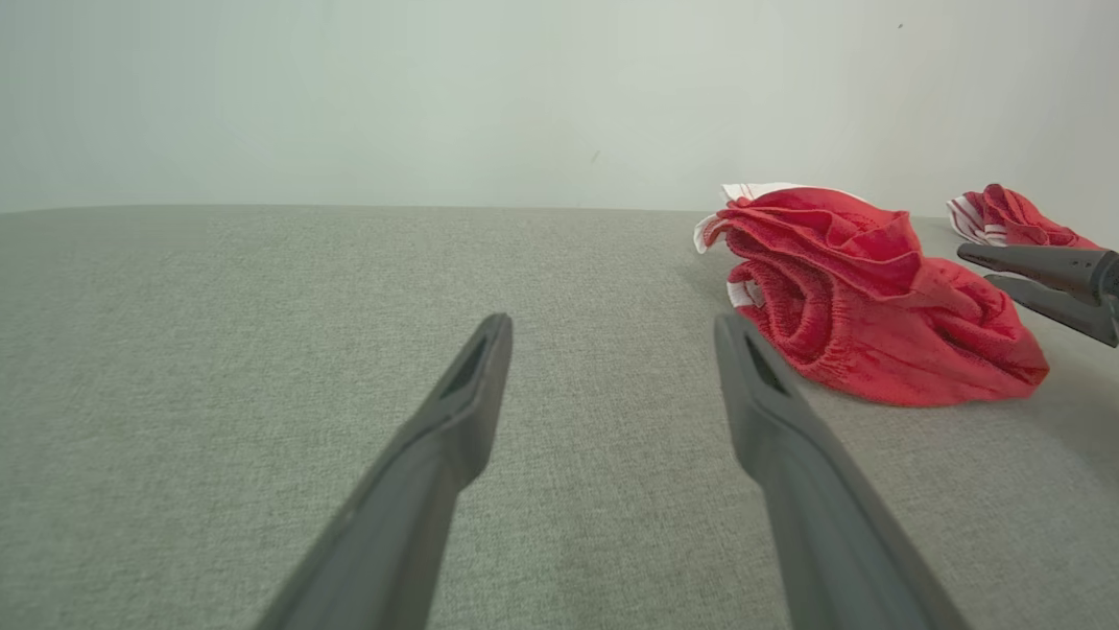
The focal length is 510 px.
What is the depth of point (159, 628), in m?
0.132
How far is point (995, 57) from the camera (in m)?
0.651
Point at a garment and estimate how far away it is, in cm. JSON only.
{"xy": [995, 215], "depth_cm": 48.6}
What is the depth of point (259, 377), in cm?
21.3
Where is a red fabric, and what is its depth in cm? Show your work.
Position in the image: (883, 320)
Edges: (812, 380), (920, 247)
Size in pixels = √((920 - 812)² + (380 - 247)²) = 171 px
Actual size ≈ 7.8 cm
Depth = focal length × actual size / size in pixels = 510 × 7.8 / 171 = 23.3 cm
